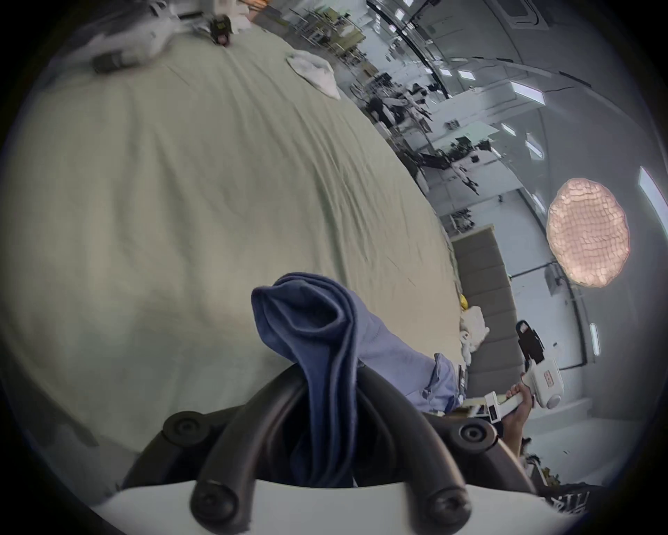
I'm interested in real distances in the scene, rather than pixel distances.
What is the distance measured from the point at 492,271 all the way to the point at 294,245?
52.33 inches

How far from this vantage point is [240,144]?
0.211 metres

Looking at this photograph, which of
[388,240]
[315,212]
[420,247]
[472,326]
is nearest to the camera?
[315,212]

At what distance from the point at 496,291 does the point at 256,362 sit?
4.372 ft

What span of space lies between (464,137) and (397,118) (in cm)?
180.3

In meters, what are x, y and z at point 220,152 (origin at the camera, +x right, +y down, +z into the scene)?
(-0.139, -0.141, 0.186)

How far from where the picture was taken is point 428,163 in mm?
2316

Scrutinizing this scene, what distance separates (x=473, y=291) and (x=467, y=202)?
2.127 meters

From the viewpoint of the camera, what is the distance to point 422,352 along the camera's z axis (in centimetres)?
45.0

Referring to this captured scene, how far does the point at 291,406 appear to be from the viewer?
0.064 m

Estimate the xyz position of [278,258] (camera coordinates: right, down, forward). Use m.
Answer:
(-0.063, -0.011, 0.217)

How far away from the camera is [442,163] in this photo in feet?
7.350

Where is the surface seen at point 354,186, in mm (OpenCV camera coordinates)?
(44, -179, 408)

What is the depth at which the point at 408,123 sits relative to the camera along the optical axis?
319.7 cm

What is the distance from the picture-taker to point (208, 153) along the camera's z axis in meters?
0.174

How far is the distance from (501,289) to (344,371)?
1334 millimetres

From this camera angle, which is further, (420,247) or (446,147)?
(446,147)

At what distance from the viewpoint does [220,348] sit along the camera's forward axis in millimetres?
145

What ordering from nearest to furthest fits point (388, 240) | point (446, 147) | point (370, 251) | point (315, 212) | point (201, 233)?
point (201, 233) → point (315, 212) → point (370, 251) → point (388, 240) → point (446, 147)

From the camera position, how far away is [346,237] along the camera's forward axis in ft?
1.076

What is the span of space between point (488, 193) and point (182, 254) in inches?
132.72

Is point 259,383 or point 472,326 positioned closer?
point 259,383

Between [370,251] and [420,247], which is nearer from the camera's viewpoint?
[370,251]
